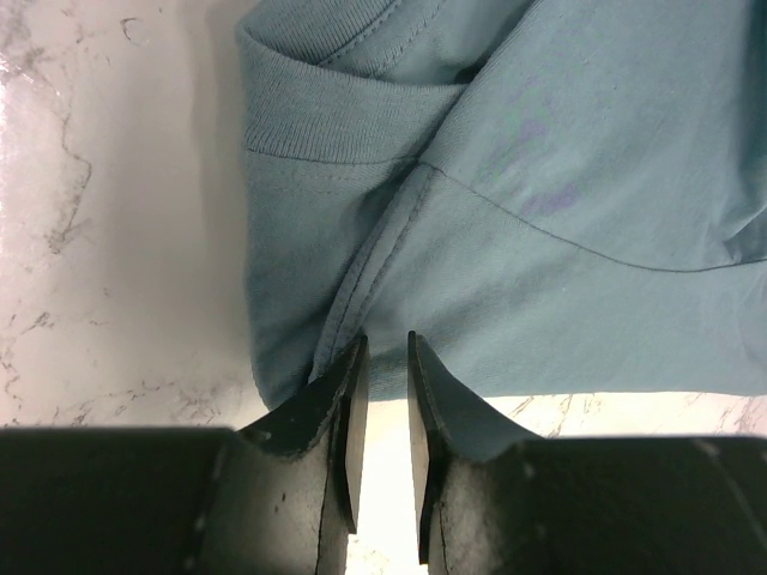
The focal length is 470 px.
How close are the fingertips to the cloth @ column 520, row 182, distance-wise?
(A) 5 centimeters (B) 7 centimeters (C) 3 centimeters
(B) 7 centimeters
